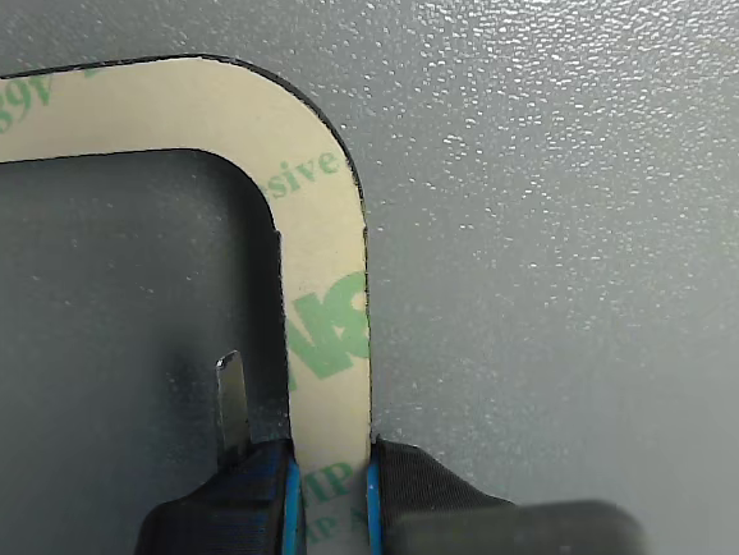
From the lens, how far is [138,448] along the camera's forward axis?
14.2 centimetres

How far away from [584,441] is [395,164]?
5.9 centimetres

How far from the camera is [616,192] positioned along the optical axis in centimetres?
12.7

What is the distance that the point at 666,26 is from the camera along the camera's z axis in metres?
0.115

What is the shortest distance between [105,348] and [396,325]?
0.046 m

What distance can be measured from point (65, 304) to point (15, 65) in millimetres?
39

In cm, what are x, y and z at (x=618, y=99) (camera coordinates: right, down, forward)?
(3.6, -2.6, 12.0)

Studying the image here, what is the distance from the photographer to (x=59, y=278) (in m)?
0.129

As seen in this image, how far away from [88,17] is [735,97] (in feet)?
0.313

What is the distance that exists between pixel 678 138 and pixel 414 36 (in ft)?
0.139

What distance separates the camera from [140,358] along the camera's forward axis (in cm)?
13.5

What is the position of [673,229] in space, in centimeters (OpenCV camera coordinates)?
(4.7, -0.8, 13.0)

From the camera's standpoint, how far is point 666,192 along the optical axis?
0.417 ft

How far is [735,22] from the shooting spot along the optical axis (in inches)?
4.53

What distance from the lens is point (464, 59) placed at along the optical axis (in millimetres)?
117

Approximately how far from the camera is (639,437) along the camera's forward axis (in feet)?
0.478

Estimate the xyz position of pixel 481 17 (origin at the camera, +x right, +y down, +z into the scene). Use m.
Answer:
(0.015, -0.036, 0.115)

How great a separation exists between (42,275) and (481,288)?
0.068 metres
